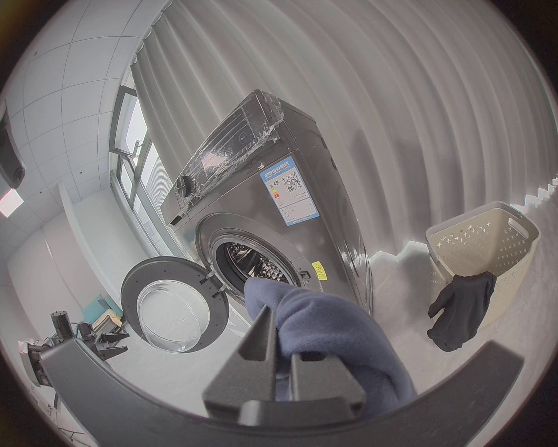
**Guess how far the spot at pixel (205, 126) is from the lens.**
Around 81.1 centimetres.

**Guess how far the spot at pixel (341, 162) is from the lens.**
Around 68.7 centimetres.

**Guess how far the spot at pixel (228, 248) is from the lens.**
Around 56.3 centimetres.

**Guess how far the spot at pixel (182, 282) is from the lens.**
Around 48.2 centimetres.

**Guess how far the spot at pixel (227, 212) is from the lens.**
Around 33.8 centimetres.

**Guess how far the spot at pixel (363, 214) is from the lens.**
Around 77.0 centimetres.

